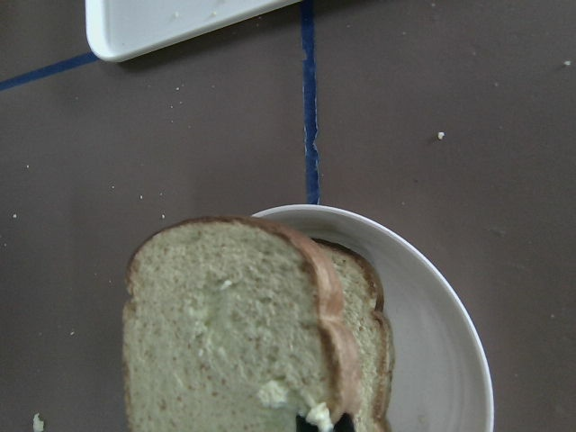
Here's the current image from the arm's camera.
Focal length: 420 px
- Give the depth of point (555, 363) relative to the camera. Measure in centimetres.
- Approximately 21.1 centimetres.
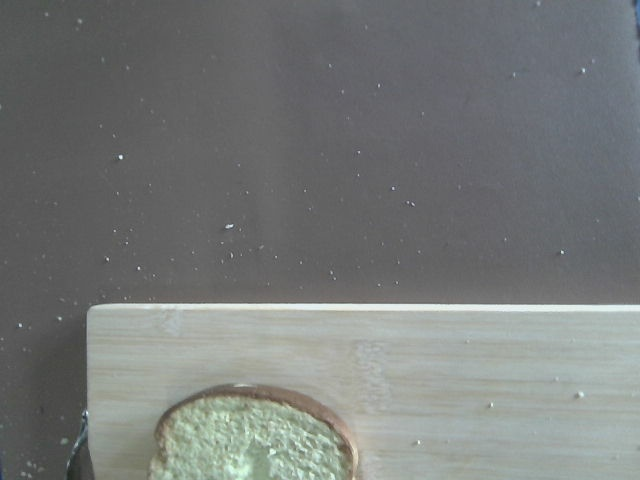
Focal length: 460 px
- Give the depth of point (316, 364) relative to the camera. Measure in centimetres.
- Approximately 24.3 centimetres.
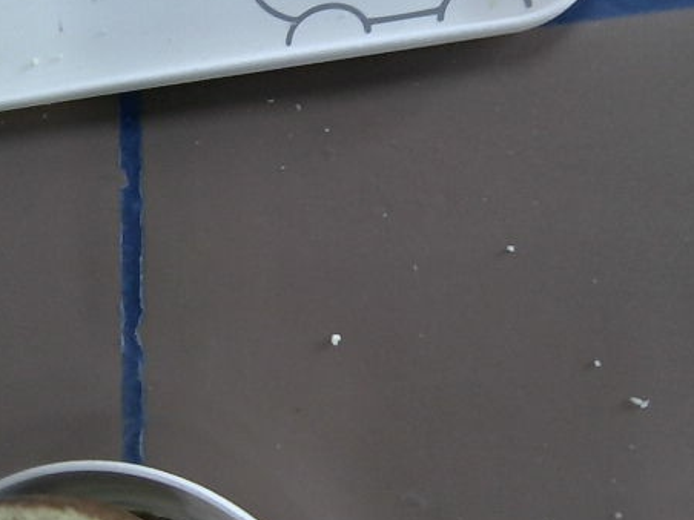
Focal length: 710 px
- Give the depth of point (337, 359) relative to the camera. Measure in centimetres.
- Approximately 25.8 centimetres.
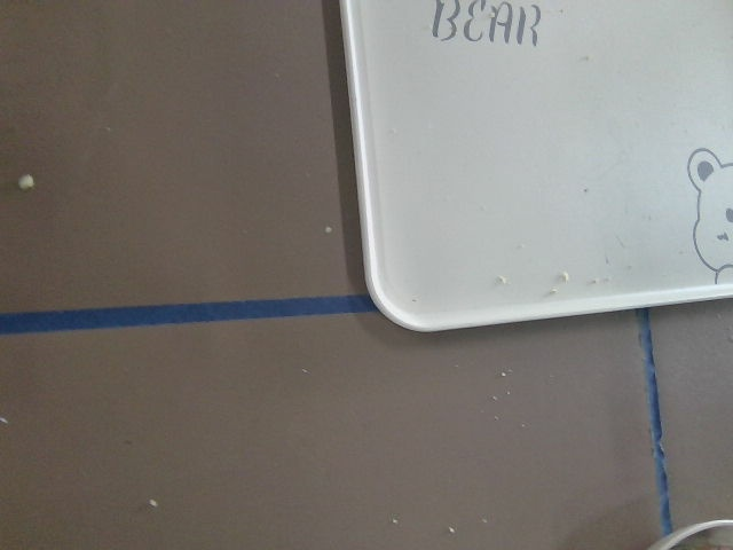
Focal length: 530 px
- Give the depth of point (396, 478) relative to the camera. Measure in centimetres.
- Approximately 28.9 centimetres.
